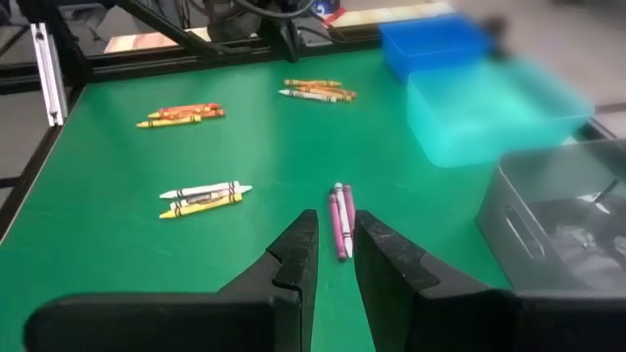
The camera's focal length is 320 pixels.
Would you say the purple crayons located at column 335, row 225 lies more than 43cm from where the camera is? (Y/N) N
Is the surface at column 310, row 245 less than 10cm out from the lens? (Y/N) Y
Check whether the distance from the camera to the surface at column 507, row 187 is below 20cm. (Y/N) N
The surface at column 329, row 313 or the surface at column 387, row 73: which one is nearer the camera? the surface at column 329, row 313
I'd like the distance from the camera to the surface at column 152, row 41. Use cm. about 65.3cm
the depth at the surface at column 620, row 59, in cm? about 214.2cm
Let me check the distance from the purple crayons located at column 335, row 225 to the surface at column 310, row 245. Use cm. about 26.1cm
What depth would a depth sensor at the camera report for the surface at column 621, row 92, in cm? about 189.2cm
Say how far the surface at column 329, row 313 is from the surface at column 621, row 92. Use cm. about 253.0cm
